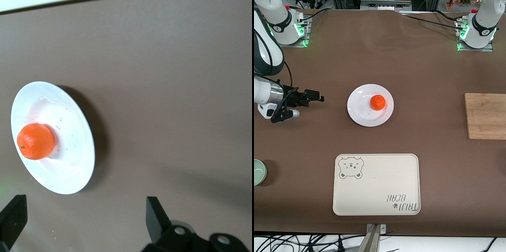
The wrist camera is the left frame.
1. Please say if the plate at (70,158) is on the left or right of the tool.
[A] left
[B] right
[A]
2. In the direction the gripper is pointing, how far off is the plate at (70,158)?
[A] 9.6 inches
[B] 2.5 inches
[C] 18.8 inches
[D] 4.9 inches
[A]
